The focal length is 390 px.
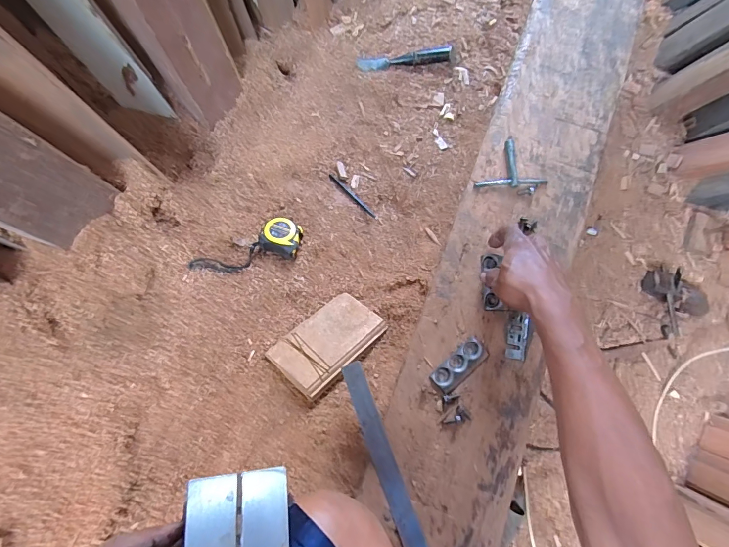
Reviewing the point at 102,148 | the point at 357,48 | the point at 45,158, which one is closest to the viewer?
the point at 45,158

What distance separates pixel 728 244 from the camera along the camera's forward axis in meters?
1.123

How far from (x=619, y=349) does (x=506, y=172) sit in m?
0.798

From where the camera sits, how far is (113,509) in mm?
470

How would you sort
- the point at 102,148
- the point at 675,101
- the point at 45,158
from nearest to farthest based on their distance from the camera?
the point at 45,158, the point at 102,148, the point at 675,101

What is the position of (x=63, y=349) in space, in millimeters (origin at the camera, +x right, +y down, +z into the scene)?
(-410, 103, 532)

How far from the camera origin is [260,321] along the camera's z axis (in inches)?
24.32

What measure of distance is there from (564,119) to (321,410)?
564 mm

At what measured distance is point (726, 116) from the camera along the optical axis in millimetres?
1092

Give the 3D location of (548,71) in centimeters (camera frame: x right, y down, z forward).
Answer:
(29.1, -32.0, 62.1)

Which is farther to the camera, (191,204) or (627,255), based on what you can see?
(627,255)

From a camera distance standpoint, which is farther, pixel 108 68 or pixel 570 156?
pixel 108 68

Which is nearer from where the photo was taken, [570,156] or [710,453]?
[570,156]

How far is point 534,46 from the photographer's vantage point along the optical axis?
63.5 cm

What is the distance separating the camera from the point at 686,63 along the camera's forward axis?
3.876 feet

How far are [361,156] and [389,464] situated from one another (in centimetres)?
58.7

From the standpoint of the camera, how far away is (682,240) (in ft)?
3.728

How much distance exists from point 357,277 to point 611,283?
32.79 inches

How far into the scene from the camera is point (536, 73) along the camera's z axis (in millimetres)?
621

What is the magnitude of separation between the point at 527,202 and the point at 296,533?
0.500 m

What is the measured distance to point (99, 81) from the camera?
2.287 feet

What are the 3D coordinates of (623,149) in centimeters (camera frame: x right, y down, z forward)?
(81.4, -39.0, 122.9)

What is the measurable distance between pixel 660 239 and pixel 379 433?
1.110m
